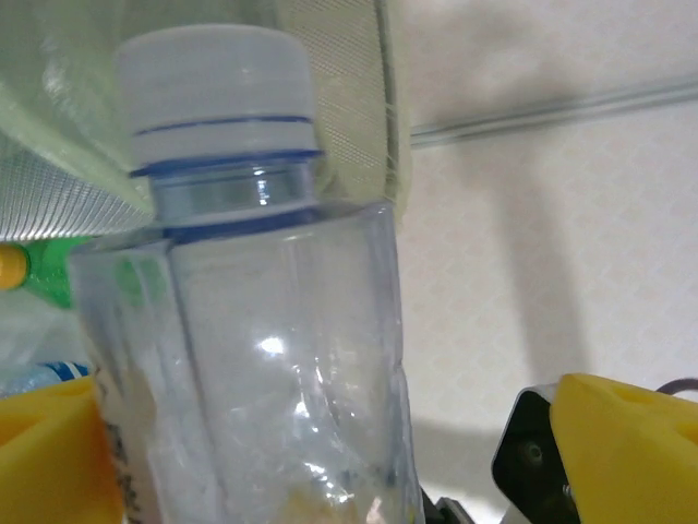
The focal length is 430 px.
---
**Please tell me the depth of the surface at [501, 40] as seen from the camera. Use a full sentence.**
The range from the camera to the surface at [501, 40] is 63.8 centimetres.

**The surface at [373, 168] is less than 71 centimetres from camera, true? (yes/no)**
Yes

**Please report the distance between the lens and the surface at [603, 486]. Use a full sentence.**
In camera coordinates, the surface at [603, 486] has a depth of 7.6 centimetres.

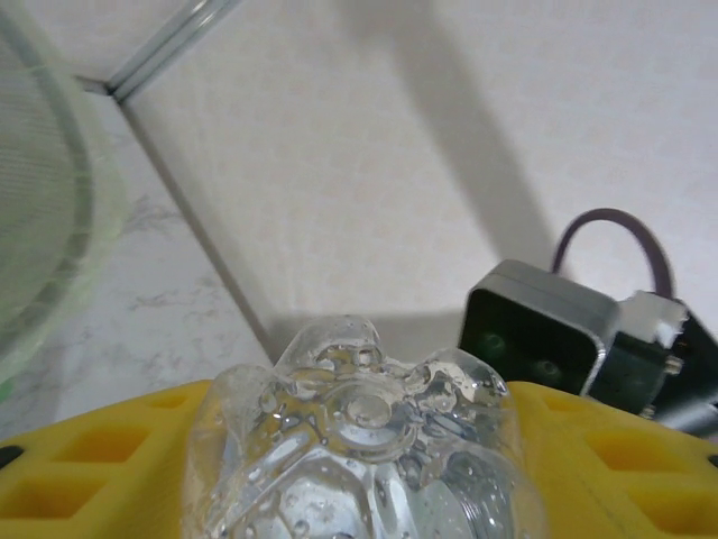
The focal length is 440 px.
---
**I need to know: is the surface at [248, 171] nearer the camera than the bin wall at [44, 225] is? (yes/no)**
No

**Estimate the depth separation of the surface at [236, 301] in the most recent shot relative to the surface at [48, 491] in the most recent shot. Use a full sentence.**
Seen from the camera, the surface at [236, 301] in the most recent shot lies further off than the surface at [48, 491] in the most recent shot by about 71.6 centimetres.

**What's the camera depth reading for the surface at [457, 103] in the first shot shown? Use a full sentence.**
The surface at [457, 103] in the first shot shown lies at roughly 78.5 centimetres from the camera.

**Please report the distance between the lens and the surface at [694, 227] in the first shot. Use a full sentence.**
The surface at [694, 227] in the first shot has a depth from the camera of 68.8 centimetres.

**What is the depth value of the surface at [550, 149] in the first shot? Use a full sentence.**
The camera is separated from the surface at [550, 149] in the first shot by 79.3 centimetres.

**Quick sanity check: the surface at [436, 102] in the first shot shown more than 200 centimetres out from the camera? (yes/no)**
No

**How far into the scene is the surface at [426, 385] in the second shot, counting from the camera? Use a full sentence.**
Along the camera's viewing axis, the surface at [426, 385] in the second shot is 8.6 centimetres out.

